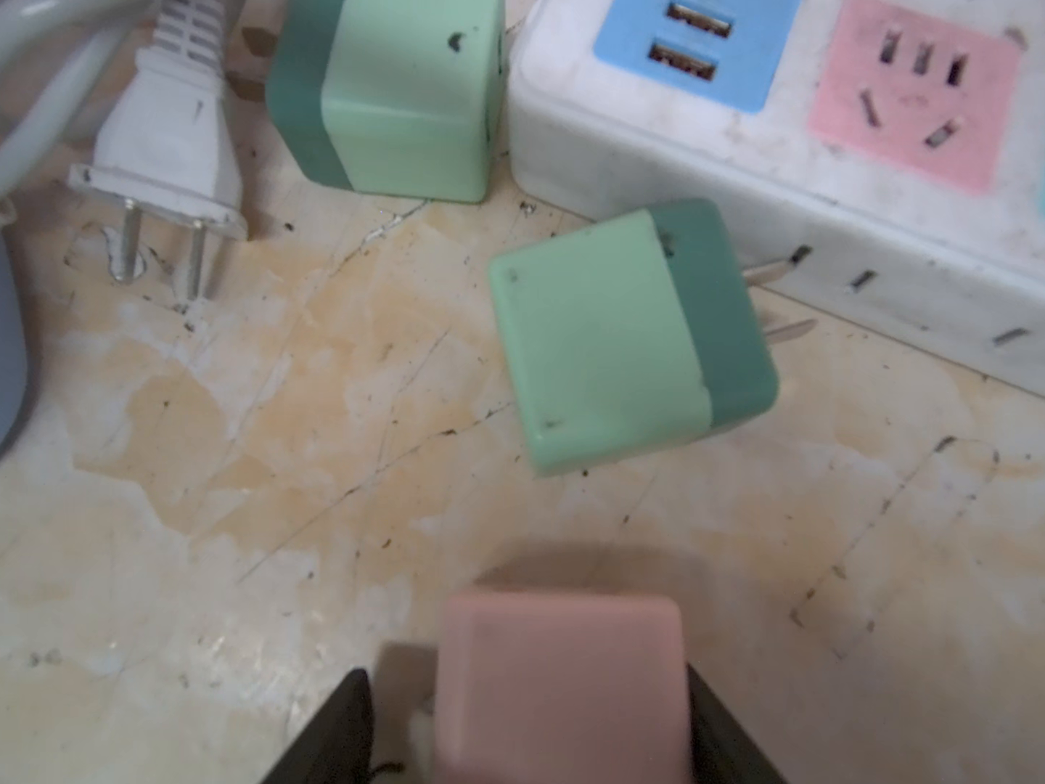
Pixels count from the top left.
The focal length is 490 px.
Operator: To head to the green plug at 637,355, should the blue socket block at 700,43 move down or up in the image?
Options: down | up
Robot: down
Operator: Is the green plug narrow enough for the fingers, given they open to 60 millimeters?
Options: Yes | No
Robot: Yes
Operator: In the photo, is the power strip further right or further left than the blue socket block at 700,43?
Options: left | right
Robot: right
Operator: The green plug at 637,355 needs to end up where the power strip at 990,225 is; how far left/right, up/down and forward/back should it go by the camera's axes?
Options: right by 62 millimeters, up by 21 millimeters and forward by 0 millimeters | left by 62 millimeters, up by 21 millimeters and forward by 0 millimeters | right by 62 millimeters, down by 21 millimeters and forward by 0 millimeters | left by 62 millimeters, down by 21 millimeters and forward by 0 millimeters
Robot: right by 62 millimeters, up by 21 millimeters and forward by 0 millimeters
